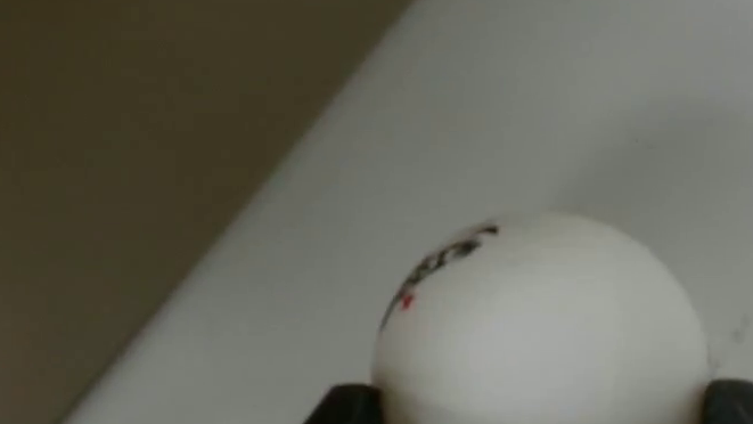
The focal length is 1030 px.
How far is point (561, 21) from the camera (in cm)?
17.2
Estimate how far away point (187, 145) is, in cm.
13.3
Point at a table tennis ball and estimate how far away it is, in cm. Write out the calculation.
Position in the image: (543, 345)
Opposite edges: (375, 357), (699, 410)
Size in the image = √((699 − 375)² + (410 − 357)²) = 328 px
Actual size ≈ 3.6 cm
Distance from the camera = focal length × actual size / size in the image = 1030 × 3.6 / 328 = 11.3 cm
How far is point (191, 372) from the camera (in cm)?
16.5
